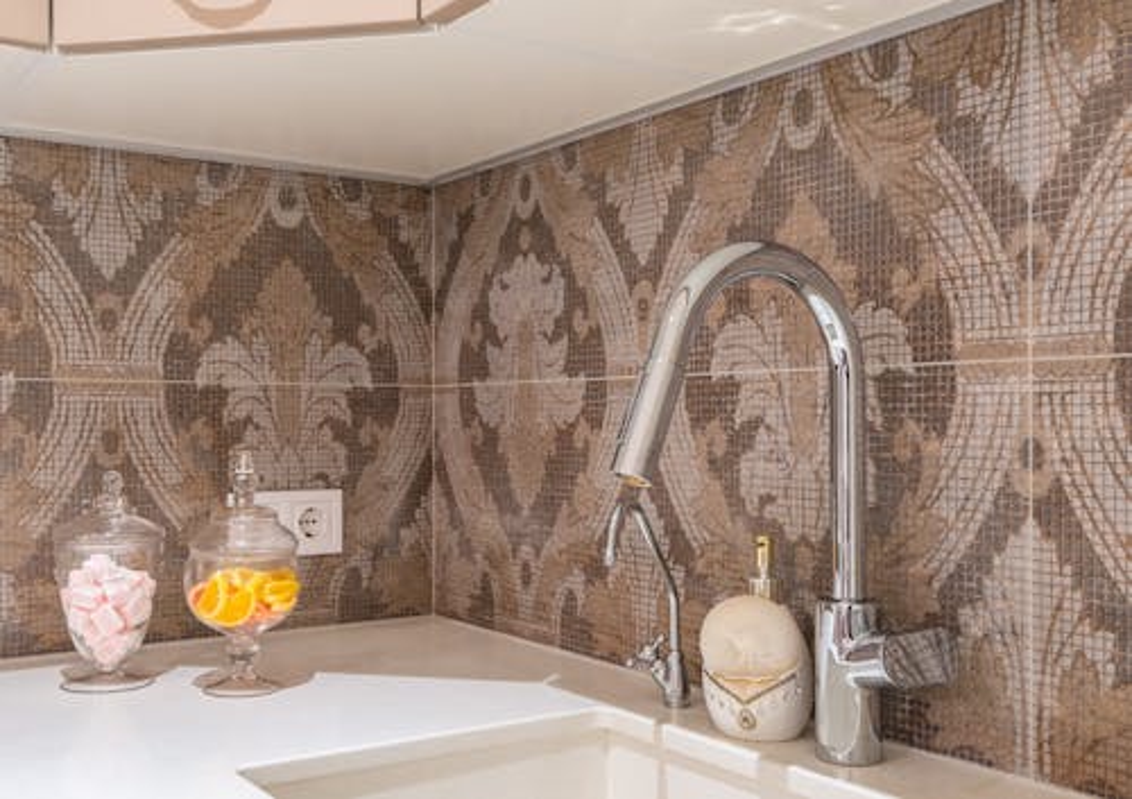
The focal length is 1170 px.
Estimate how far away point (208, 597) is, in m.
1.230
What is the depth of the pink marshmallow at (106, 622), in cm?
123.1
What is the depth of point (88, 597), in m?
1.229
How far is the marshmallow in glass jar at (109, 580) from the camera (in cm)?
125.4
